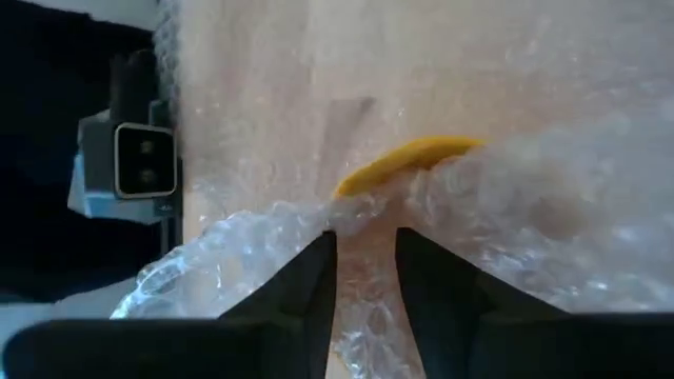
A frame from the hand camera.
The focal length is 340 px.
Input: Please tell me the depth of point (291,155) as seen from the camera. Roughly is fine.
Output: 22 cm
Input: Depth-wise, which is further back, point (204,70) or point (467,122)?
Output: point (204,70)
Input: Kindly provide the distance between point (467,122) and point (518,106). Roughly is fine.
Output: 3 cm
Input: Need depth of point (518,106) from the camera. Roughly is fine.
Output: 18 cm
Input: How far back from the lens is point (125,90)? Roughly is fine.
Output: 21 cm
